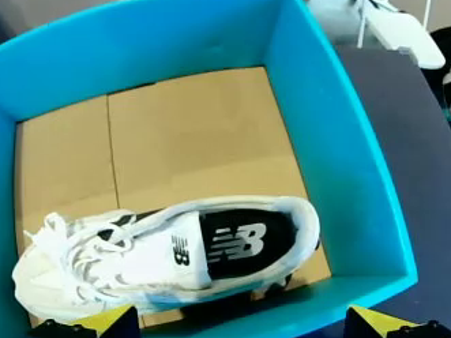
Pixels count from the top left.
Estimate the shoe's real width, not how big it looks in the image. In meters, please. 0.068 m
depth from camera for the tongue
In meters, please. 0.190 m
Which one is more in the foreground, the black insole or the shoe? The shoe
